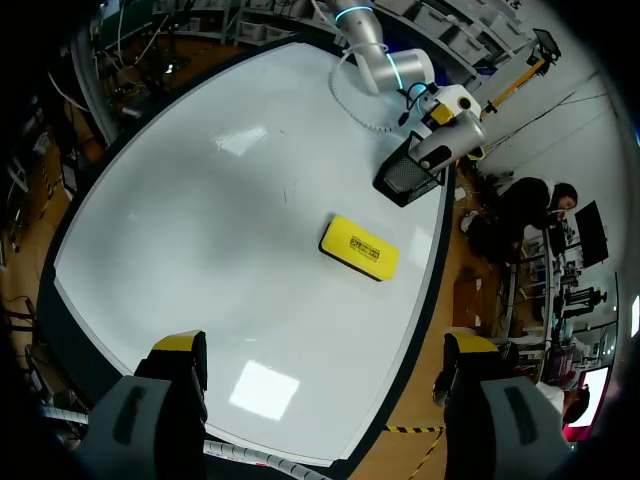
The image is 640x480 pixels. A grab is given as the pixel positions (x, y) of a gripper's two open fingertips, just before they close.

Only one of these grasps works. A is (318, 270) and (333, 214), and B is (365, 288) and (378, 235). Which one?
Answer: B

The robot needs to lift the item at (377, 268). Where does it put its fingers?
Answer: [[331, 272], [367, 228]]

